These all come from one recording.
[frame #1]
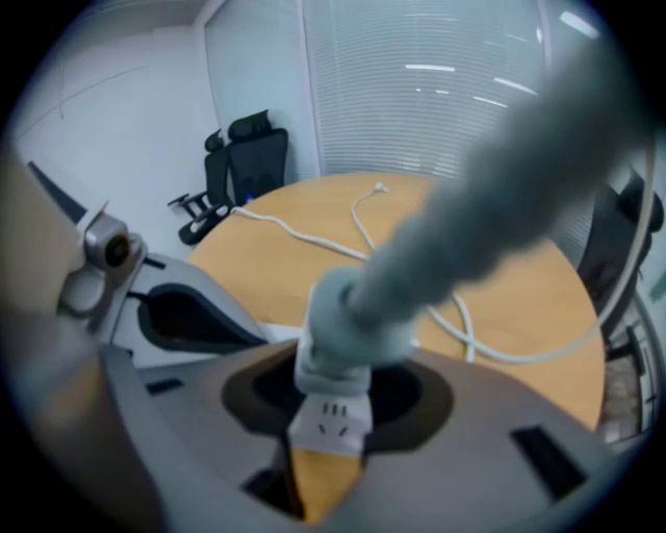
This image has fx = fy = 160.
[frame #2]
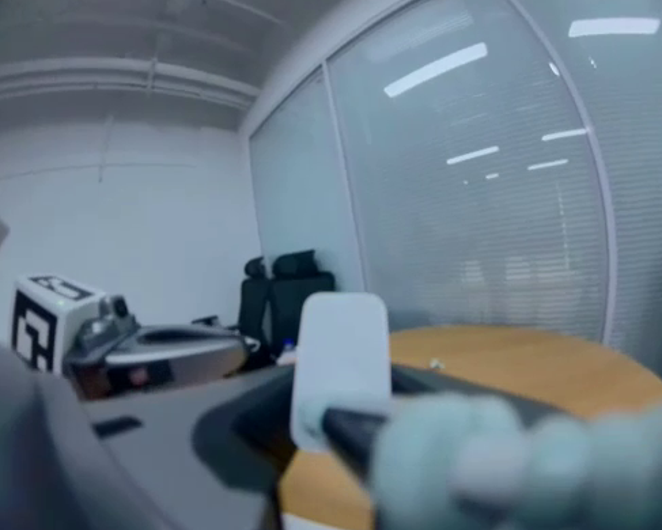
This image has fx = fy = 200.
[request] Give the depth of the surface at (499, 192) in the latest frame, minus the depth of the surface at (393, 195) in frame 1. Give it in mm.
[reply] 156 mm
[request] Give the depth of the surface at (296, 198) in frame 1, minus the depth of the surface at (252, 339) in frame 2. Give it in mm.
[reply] -1109 mm
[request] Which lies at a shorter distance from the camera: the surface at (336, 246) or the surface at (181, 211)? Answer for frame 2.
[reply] The surface at (336, 246)
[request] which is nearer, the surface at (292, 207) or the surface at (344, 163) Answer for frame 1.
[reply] The surface at (292, 207)
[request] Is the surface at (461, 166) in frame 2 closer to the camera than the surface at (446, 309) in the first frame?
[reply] Nope
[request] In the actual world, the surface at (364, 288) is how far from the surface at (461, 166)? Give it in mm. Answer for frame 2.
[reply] 733 mm
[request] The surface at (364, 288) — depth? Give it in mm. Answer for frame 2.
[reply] 1075 mm
